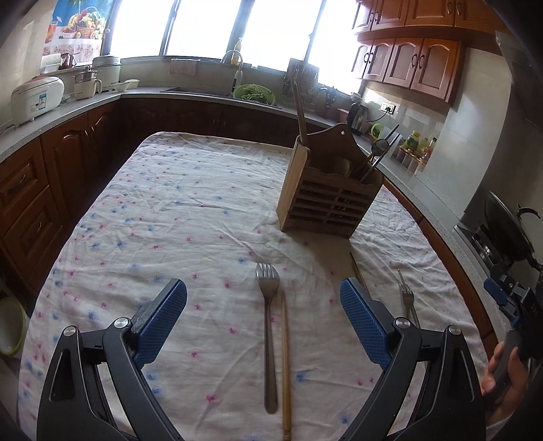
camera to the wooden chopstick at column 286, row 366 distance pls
Estimated at 18 centimeters.
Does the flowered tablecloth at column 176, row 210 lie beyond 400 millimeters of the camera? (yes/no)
no
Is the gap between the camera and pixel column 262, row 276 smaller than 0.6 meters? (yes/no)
yes
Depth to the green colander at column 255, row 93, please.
Maybe 132 centimeters.
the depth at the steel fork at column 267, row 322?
It's 21 centimeters away.
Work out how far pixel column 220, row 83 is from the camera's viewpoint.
Close to 143 centimeters.
